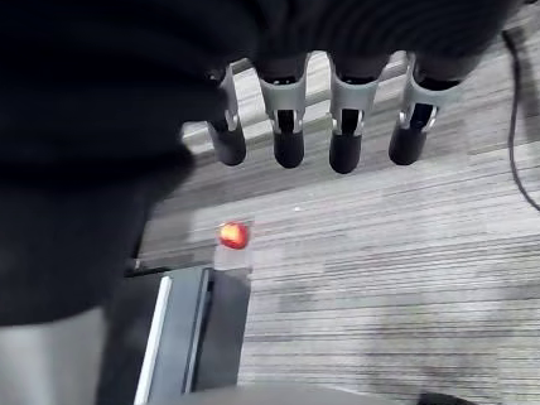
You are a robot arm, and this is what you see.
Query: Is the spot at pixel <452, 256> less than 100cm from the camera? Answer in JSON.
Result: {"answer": true}
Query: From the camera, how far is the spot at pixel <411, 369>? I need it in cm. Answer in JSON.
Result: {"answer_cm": 55.5}
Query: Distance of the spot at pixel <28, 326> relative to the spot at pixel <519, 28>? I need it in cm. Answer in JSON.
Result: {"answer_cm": 88.8}
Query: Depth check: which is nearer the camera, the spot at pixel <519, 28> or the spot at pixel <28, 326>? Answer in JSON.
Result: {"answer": "spot at pixel <28, 326>"}
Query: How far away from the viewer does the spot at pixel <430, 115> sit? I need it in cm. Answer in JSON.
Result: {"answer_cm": 13.0}
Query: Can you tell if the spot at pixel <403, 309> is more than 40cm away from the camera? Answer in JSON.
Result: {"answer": true}
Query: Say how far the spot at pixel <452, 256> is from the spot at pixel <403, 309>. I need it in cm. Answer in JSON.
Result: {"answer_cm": 11.6}
